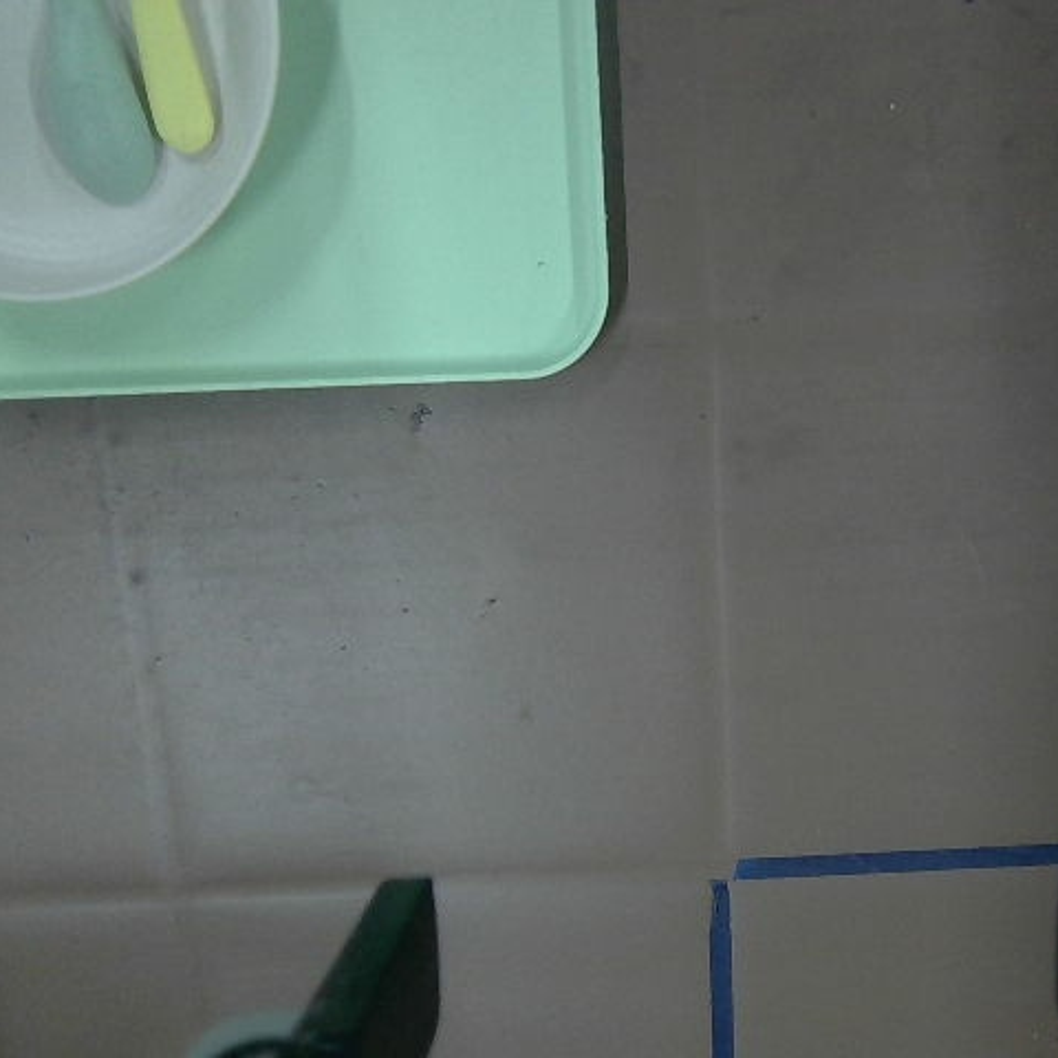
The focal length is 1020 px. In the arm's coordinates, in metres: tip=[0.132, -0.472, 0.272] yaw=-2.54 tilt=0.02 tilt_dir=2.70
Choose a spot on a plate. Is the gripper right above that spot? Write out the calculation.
Plate: pixel (36, 241)
Spot straight below the gripper: (693, 589)
Offset right in the image ~ -0.256 m
Offset up in the image ~ 0.149 m
Image right, in the arm's axes = (cos(yaw), sin(yaw)) = (cos(-2.54), sin(-2.54)) = (-0.824, -0.566)
Image up, in the arm's axes = (-sin(yaw), cos(yaw)) = (0.566, -0.824)
Move = offset right * image right + offset up * image up = -0.256 * (-0.824, -0.566) + 0.149 * (0.566, -0.824) = (0.295, 0.022) m
New position = tip + move = (0.132, -0.472) + (0.295, 0.022) = (0.427, -0.450) m
Length of the move = sqrt(0.295**2 + 0.022**2) = 0.296 m
Lined up (within 0.02 m)? 0.296 >= 0.02, so no
